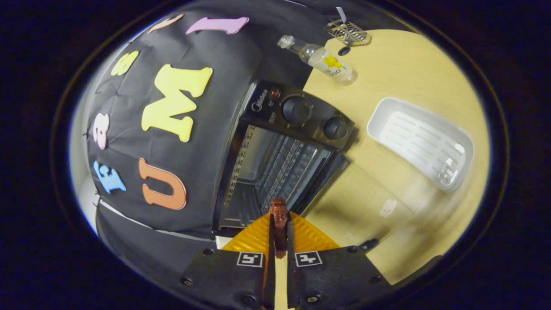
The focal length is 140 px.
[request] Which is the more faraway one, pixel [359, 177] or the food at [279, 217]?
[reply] Pixel [359, 177]
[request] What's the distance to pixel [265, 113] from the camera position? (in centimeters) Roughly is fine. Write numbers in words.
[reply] Sixteen centimetres
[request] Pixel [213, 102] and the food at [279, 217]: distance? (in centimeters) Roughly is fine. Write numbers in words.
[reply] Fifty-four centimetres
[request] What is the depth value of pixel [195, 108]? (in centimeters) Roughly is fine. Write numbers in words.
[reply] Forty-eight centimetres
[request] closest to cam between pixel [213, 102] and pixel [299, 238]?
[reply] Pixel [299, 238]
